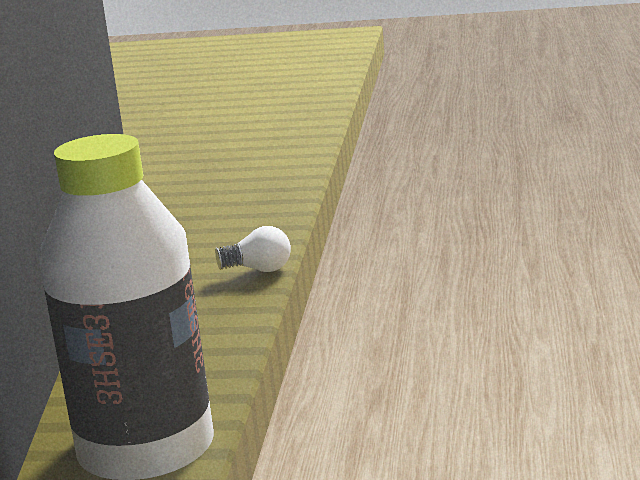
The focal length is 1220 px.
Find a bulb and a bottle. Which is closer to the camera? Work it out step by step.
Bulb: at (257, 251), depth ≈ 61.5 cm
Bottle: at (123, 316), depth ≈ 43.2 cm
Comparison: 43.2 < 61.5
Answer: bottle
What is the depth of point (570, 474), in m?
1.797
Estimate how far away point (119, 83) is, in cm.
103.0
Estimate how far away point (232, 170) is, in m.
0.787
